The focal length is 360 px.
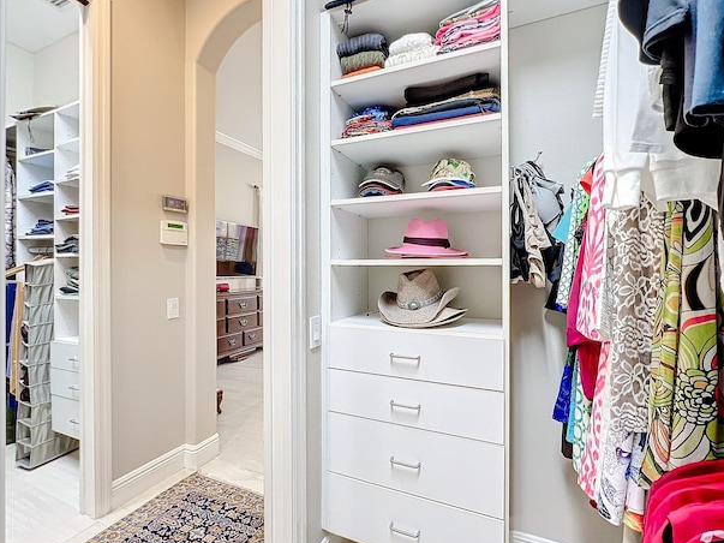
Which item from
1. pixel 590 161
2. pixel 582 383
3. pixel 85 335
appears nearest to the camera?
pixel 582 383

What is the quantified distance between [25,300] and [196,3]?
2.03 m

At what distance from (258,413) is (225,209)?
119 inches

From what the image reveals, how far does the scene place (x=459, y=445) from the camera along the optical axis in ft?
4.03

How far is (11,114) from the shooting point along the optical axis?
8.44 feet

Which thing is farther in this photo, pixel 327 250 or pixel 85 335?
pixel 85 335

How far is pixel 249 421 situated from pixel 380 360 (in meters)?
1.98

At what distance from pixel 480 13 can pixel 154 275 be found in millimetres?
1994

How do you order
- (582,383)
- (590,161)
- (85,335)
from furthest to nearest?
(85,335) > (590,161) > (582,383)

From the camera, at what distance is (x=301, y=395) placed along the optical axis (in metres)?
1.29

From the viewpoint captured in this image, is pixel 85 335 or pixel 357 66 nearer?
pixel 357 66

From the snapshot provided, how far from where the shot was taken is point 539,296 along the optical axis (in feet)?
4.69

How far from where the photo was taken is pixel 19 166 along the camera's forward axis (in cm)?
250

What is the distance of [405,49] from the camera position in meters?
1.35

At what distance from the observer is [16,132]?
2562mm

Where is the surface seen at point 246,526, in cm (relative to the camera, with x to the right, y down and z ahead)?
(-53, 118, 170)

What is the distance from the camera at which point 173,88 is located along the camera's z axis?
212 centimetres

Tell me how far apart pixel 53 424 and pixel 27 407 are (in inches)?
8.6

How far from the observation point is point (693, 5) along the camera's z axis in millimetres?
406

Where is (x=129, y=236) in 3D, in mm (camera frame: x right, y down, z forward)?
(-1219, -188, 1915)

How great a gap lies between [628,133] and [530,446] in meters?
1.30

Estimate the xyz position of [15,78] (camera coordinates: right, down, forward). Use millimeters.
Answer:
(-2665, -1485, 2816)

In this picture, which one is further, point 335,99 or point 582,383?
point 335,99
